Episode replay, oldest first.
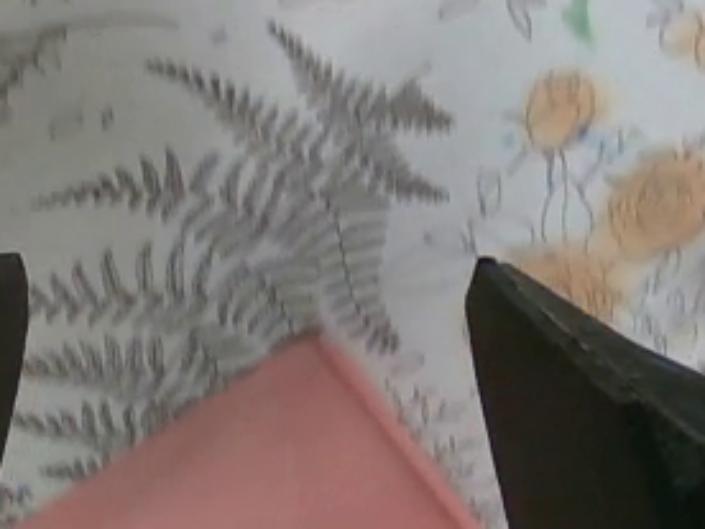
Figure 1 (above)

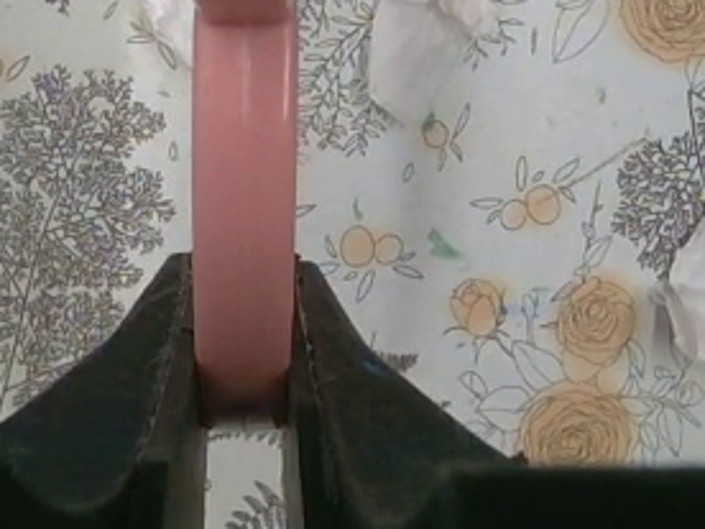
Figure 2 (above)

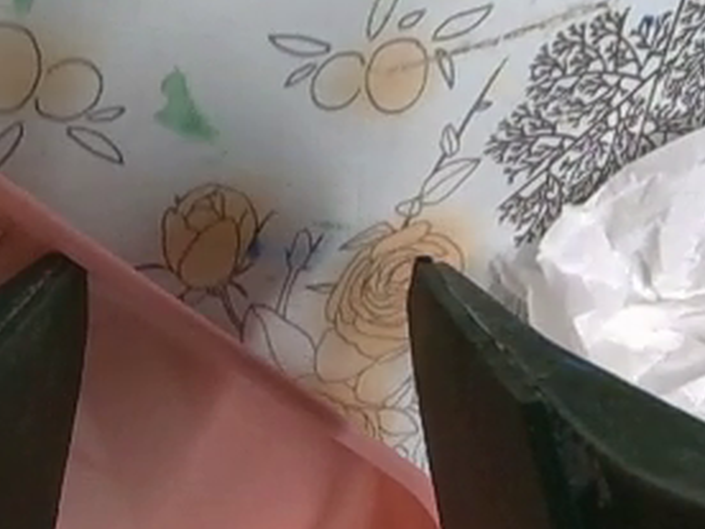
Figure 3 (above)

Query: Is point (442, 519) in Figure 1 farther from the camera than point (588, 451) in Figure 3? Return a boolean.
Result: True
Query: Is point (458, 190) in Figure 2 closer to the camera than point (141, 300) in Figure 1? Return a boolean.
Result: False
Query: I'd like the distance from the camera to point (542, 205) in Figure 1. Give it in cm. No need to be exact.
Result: 25 cm.
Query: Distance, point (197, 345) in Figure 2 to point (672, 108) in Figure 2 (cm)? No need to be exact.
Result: 25 cm.
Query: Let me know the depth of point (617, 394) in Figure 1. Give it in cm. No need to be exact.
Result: 10 cm.
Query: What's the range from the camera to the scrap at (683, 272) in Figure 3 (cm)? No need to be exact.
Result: 21 cm.
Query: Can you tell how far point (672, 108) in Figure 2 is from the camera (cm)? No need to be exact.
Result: 33 cm.
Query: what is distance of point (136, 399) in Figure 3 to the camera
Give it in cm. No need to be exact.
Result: 17 cm.
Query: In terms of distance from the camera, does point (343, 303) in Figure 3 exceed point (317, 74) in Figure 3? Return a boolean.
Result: True
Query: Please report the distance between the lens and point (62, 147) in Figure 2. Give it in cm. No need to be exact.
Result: 30 cm.
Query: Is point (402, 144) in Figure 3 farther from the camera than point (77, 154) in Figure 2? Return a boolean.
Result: False
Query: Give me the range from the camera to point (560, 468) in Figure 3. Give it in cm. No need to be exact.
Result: 8 cm.
